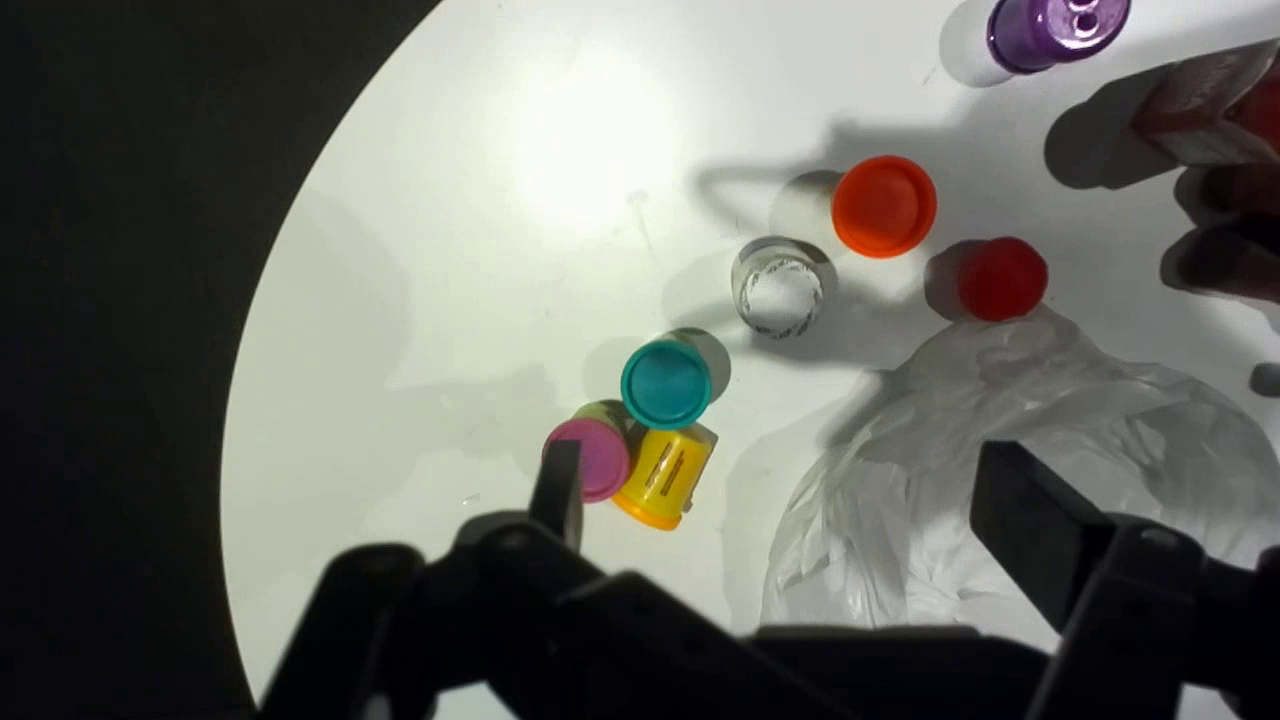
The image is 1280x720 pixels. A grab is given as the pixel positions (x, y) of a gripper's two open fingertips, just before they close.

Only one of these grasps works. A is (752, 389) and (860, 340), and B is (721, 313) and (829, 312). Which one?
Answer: B

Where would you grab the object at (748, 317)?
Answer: [[720, 312], [834, 267]]

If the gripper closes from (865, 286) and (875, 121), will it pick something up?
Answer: Yes

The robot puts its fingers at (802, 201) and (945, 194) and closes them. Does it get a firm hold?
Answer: Yes

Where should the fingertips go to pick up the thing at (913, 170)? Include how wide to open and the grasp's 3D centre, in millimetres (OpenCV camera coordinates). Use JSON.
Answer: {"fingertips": [[850, 269], [897, 138]], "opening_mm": 72, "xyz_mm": [124, -86, 398]}

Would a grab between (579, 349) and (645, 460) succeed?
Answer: No

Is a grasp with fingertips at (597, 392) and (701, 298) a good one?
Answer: No

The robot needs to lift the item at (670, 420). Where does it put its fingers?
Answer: [[613, 355], [727, 388]]

